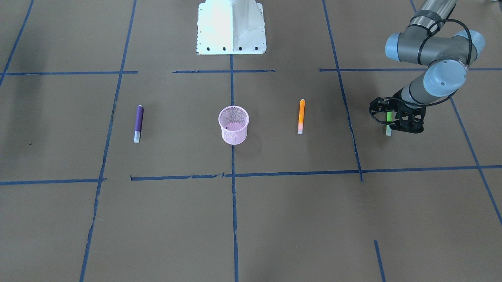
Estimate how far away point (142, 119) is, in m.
0.891
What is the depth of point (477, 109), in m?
0.975
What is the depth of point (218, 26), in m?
1.025
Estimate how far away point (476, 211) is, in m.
0.820
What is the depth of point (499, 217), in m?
0.812
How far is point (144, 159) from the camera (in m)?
0.844
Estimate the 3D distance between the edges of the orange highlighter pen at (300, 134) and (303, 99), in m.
0.132
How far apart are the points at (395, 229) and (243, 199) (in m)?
0.451
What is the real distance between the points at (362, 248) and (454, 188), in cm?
36.7
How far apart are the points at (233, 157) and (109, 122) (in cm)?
42.7
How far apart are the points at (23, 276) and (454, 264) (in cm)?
115.7
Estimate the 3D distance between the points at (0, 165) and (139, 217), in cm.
46.1
